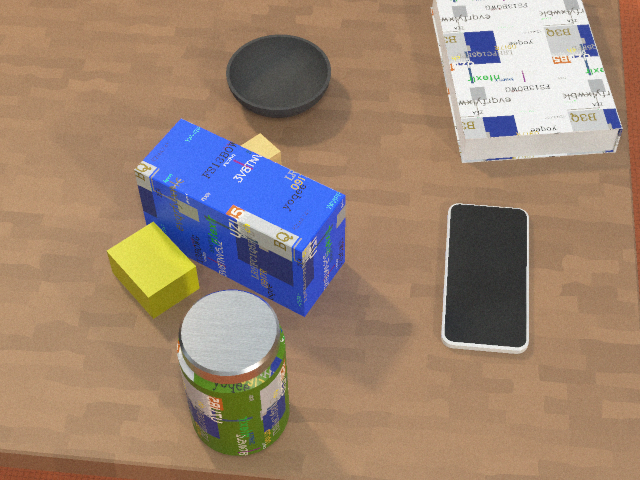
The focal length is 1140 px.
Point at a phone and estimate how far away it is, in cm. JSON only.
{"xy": [486, 279], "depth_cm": 92.5}
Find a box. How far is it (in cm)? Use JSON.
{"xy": [244, 215], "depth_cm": 86.3}
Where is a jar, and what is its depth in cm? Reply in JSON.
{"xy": [234, 371], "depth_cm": 74.8}
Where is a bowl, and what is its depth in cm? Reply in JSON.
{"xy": [278, 75], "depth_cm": 107.0}
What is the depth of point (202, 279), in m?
0.938
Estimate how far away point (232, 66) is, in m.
1.046
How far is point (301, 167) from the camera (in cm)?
100.8
